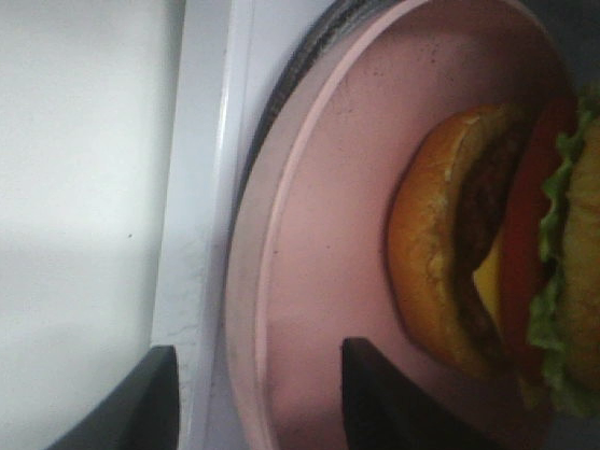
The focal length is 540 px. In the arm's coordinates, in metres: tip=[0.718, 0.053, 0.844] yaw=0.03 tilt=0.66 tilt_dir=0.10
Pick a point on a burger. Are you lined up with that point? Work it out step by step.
Burger: pixel (493, 225)
Spot straight below the gripper: (237, 365)
Offset right in the picture ≈ 0.092 m
Offset up in the picture ≈ 0.019 m
Picture right, in the arm's axes = (cos(yaw), sin(yaw)) = (cos(0.03), sin(0.03)) = (1.000, 0.030)
Picture up, in the arm's axes = (-sin(yaw), cos(yaw)) = (-0.030, 1.000)
Move = offset right * picture right + offset up * picture up = 0.092 * (1.000, 0.030) + 0.019 * (-0.030, 1.000) = (0.091, 0.022) m
Target = tip + move = (0.718, 0.053) + (0.091, 0.022) = (0.809, 0.075) m
Distance to move = sqrt(0.091^2 + 0.022^2) = 0.094 m
Lined up (within 0.02 m)? 0.094 >= 0.02, so no
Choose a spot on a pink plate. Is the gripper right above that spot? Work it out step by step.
Pink plate: pixel (306, 279)
Spot straight below the gripper: (237, 365)
Offset right in the picture ≈ 0.051 m
Offset up in the picture ≈ -0.002 m
Picture right, in the arm's axes = (cos(yaw), sin(yaw)) = (cos(0.03), sin(0.03)) = (1.000, 0.030)
Picture up, in the arm's axes = (-sin(yaw), cos(yaw)) = (-0.030, 1.000)
Move = offset right * picture right + offset up * picture up = 0.051 * (1.000, 0.030) + (-0.002) * (-0.030, 1.000) = (0.051, 0.000) m
Target = tip + move = (0.718, 0.053) + (0.051, 0.000) = (0.769, 0.053) m
Distance to move = sqrt(0.051^2 + 0.000^2) = 0.051 m
Lined up (within 0.02 m)? 0.051 >= 0.02, so no
